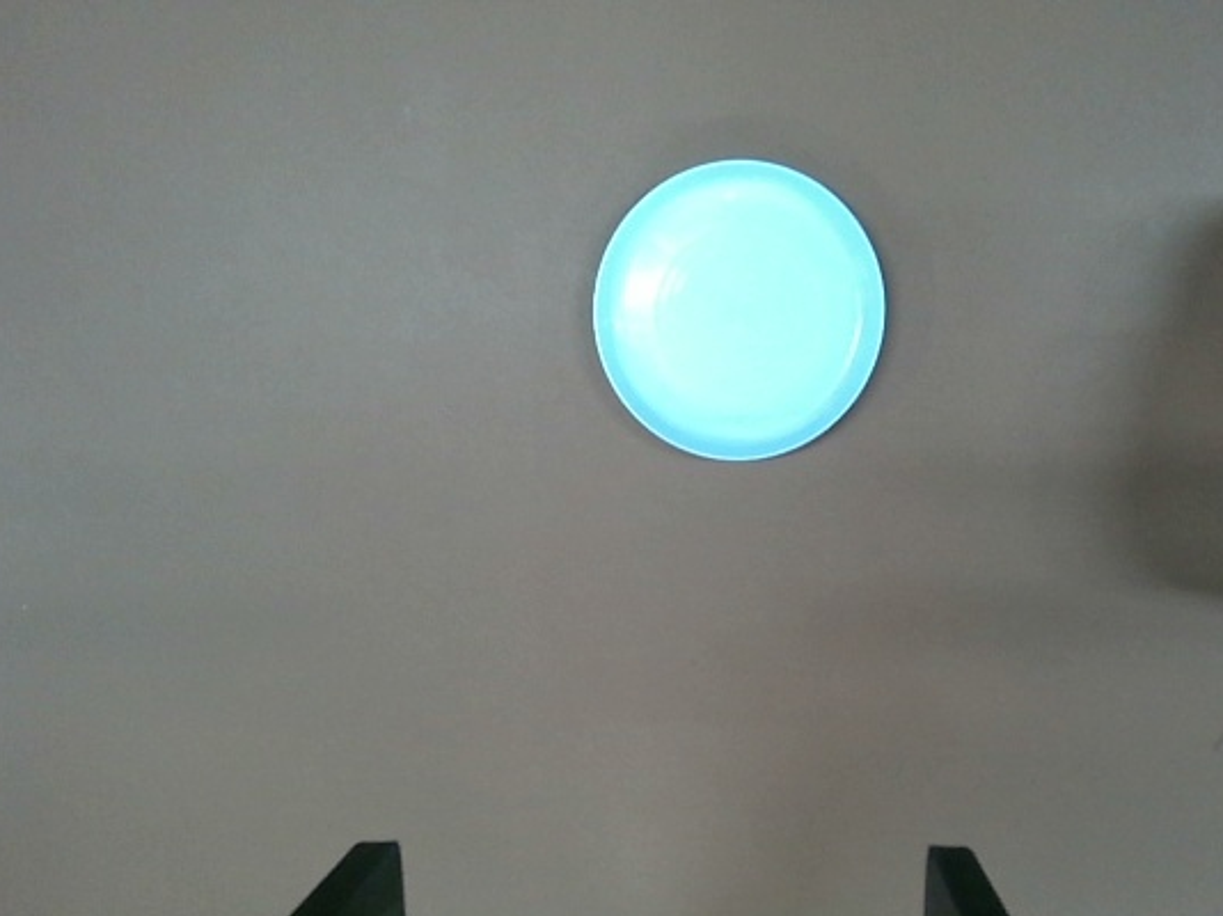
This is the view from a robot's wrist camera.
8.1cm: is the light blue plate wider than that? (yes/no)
yes
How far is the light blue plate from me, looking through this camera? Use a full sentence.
The camera's distance to the light blue plate comes out to 57.0cm.
